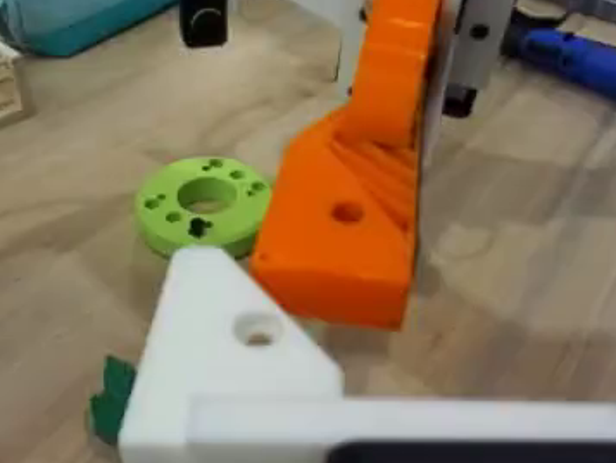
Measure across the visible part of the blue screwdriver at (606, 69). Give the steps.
Physical size: about 4.4 cm
Edges: (598, 93), (614, 47)
Apparent size = sqrt((614 - 598)^2 + (93 - 47)^2) = 49 px
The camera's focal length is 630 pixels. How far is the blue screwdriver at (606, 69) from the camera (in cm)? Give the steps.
Depth = focal length * physical size / apparent size = 630 * 4.4 / 49 = 56.6 cm
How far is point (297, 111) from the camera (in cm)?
53.4
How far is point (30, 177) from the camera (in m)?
0.433
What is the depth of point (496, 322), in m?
0.374
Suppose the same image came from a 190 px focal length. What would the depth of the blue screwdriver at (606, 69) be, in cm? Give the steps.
Depth = focal length * physical size / apparent size = 190 * 4.4 / 49 = 17.1 cm
